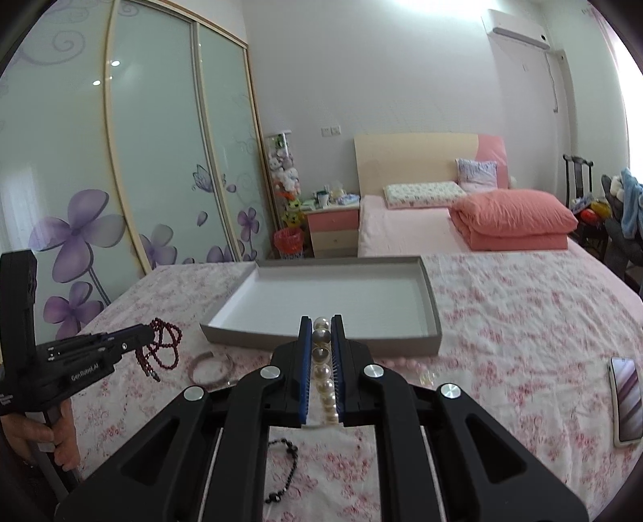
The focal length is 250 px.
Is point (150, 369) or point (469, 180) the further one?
point (469, 180)

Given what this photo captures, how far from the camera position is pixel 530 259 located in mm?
397

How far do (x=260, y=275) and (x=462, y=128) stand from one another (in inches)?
91.83

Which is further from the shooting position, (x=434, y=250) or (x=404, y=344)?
(x=434, y=250)

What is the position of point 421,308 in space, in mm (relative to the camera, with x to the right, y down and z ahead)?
(147, 70, 342)

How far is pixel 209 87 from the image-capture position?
1351 mm

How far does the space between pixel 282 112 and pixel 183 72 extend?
1.134m

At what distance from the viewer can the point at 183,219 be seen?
1.276 meters

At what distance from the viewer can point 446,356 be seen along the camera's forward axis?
256 millimetres

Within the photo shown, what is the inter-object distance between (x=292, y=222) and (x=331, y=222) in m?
0.413

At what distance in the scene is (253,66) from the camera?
1865 millimetres

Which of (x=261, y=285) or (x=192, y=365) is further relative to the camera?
(x=261, y=285)

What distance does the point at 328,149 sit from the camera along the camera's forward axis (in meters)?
2.167

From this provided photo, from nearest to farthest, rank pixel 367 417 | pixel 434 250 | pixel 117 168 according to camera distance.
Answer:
pixel 367 417 → pixel 117 168 → pixel 434 250

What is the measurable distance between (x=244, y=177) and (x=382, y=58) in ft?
5.541

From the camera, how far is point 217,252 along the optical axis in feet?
5.239

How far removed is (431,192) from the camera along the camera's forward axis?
1.748m

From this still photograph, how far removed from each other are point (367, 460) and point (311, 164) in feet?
7.749

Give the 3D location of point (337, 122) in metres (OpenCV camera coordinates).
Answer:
(0.143, -1.273, 2.040)

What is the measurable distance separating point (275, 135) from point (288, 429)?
2281 mm

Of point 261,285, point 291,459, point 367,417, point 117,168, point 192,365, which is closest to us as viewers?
point 367,417

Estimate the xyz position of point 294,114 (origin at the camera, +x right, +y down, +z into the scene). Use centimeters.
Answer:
(-25.4, -138.7, 206.1)

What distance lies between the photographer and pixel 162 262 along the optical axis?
3.617 ft
